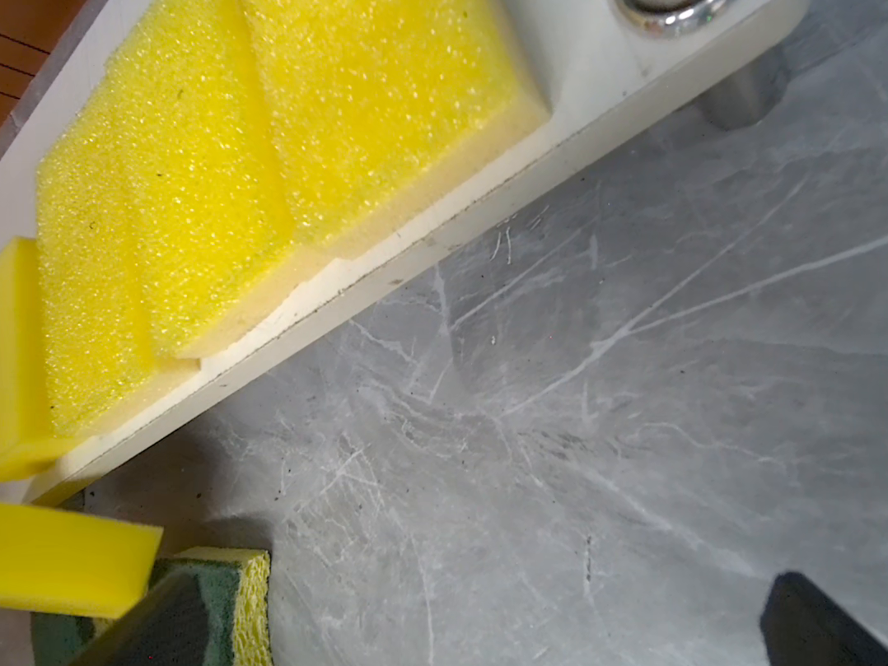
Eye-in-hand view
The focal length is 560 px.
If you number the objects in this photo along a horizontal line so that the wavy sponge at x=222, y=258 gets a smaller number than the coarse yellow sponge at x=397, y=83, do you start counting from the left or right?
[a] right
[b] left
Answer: [b]
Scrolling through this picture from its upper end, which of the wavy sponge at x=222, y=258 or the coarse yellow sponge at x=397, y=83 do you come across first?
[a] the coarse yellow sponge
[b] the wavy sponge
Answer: [a]
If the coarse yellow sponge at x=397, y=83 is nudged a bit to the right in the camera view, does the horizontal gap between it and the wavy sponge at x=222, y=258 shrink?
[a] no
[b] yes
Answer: [a]
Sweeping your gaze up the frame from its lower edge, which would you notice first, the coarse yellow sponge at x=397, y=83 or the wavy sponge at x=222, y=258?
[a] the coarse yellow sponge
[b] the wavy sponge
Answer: [b]
